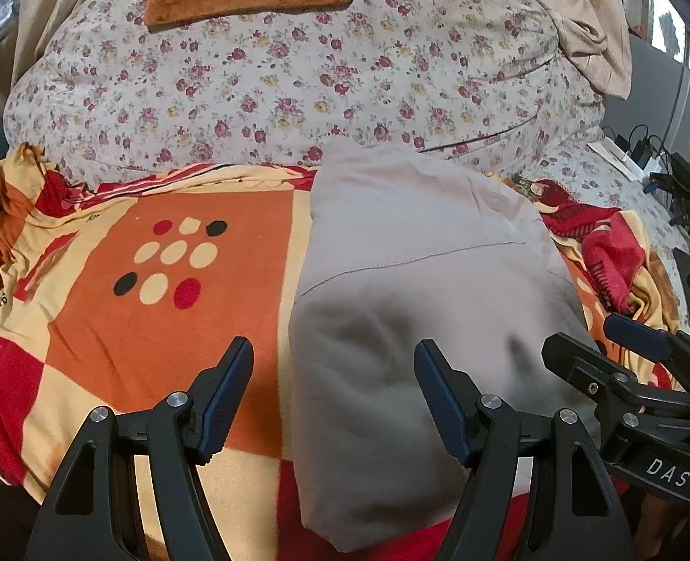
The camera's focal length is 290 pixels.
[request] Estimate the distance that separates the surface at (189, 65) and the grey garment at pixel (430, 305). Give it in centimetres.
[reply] Roughly 53.6 centimeters in a straight line.
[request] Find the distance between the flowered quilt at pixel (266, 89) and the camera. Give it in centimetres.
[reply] Depth: 38.4 centimeters.
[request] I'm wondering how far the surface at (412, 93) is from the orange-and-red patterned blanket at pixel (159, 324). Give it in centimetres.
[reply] That's roughly 49.3 centimeters.
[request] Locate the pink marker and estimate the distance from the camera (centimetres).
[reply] I can't tell, because I don't see any pink marker.
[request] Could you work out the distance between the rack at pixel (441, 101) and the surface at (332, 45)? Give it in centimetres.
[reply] I can't find the rack in this picture.
